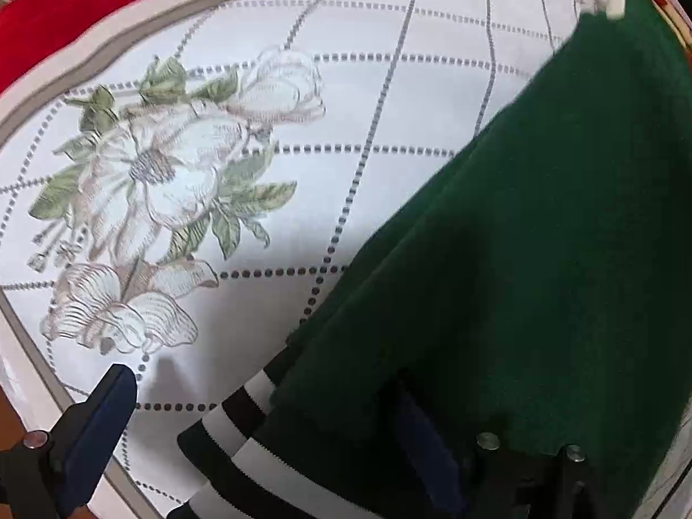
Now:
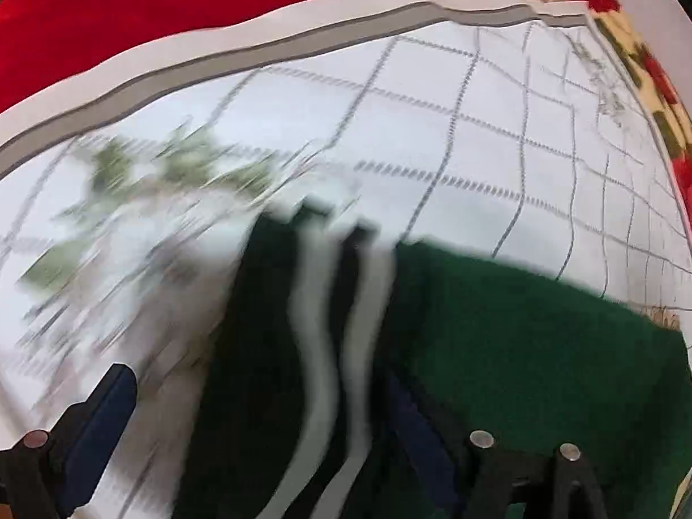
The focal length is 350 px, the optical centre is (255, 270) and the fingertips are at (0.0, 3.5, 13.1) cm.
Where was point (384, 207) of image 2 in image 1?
[348, 88]
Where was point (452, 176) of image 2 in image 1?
[411, 54]
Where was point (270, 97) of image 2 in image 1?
[227, 26]
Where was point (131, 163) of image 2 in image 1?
[112, 101]
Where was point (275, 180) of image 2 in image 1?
[239, 87]
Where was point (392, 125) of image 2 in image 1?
[348, 26]
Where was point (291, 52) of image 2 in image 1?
out of view
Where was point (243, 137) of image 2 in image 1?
[206, 60]
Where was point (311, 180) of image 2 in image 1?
[273, 80]
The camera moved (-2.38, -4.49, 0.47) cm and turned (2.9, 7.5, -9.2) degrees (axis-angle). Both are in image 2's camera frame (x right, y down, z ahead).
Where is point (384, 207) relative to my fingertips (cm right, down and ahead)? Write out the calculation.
In image 1: (348, 88)
Lens distortion: too large to triangulate
Depth ≈ 16.2 cm
Right of the camera ≈ 6.3 cm
Down from the camera ≈ -3.1 cm
Offset = (right, down, depth) - fingertips = (6.3, -3.1, 16.2) - (0.0, 3.5, 13.1) = (6.3, -6.6, 3.1) cm
Between the fingers? no
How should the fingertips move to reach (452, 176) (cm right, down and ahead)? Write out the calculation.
In image 1: (411, 54)
Lens distortion: too large to triangulate
Depth ≈ 17.2 cm
Right of the camera ≈ 11.2 cm
Down from the camera ≈ -5.4 cm
Offset = (right, down, depth) - fingertips = (11.2, -5.4, 17.2) - (0.0, 3.5, 13.1) = (11.2, -8.9, 4.1) cm
Between the fingers? no
